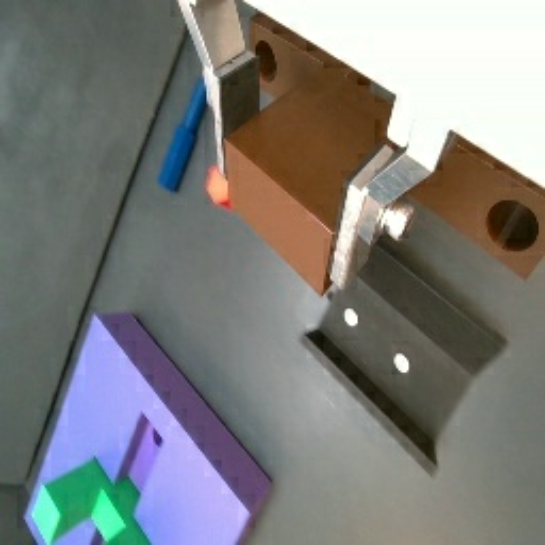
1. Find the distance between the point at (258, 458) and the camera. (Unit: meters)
Depth: 0.342 m.
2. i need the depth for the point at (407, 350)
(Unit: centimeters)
Depth: 28.1 cm.
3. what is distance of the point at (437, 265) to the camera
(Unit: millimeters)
Its depth is about 279 mm.
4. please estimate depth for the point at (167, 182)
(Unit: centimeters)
I'd estimate 37.7 cm.
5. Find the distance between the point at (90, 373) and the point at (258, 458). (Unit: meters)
Best guess: 0.200 m.
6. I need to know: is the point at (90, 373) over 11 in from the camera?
Yes
